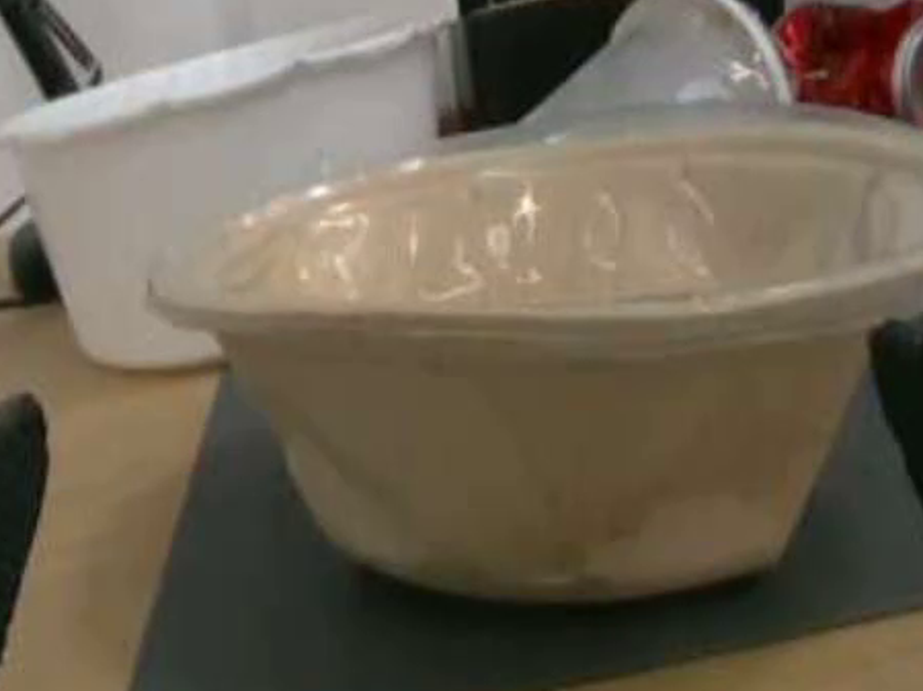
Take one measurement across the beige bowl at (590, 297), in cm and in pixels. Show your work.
Actual size ≈ 13.1 cm
Edge pixels: (549, 124), (662, 593)
Size in pixels = √((662 − 549)² + (593 − 124)²) = 482 px
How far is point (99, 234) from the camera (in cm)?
41.8
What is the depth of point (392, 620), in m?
0.241
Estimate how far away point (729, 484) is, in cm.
20.5
